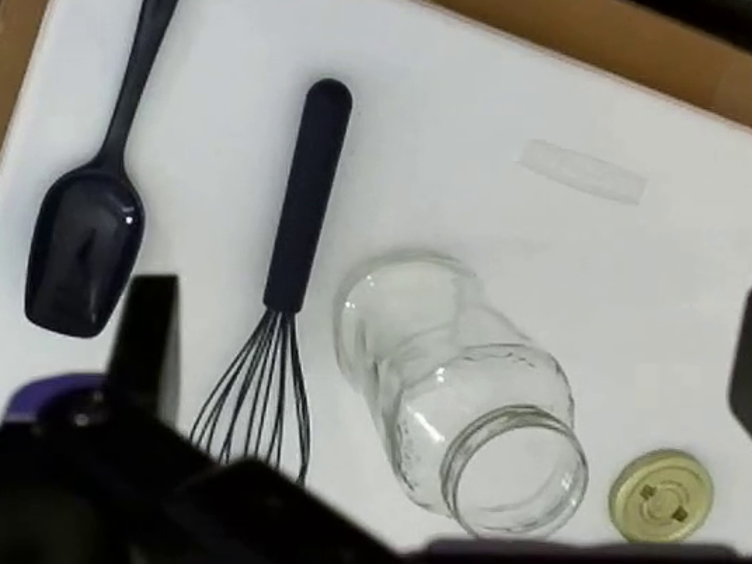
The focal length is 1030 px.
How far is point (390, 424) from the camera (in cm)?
47.5
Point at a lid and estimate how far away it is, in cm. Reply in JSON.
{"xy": [662, 495], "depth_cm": 64.8}
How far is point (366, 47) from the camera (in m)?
0.537
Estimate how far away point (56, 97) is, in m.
0.525
